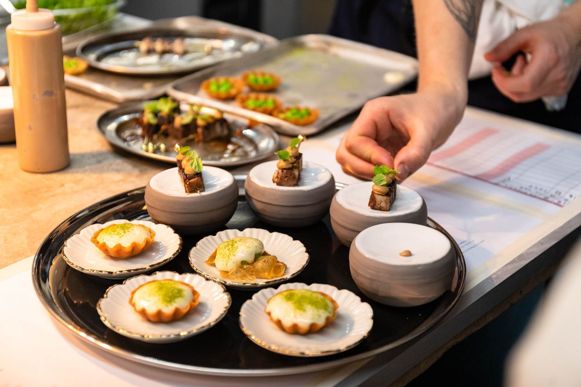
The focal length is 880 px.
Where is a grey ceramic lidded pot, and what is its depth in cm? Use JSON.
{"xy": [401, 269], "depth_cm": 71.8}
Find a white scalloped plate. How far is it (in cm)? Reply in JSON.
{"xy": [163, 330], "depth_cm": 68.9}
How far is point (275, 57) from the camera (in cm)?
150.8
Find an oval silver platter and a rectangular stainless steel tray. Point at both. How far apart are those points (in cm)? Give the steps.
Oval silver platter: pixel (227, 332), depth ≈ 70.6 cm
Rectangular stainless steel tray: pixel (310, 78), depth ≈ 140.9 cm
Difference across the image ≈ 30.6 cm
Depth difference = 140.9 - 70.6 = 70.3 cm
Straight-line distance = √(difference across the image² + depth difference²) = √(30.6² + 70.3²) = 76.7 cm
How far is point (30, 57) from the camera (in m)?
0.926
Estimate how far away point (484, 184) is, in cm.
104.7
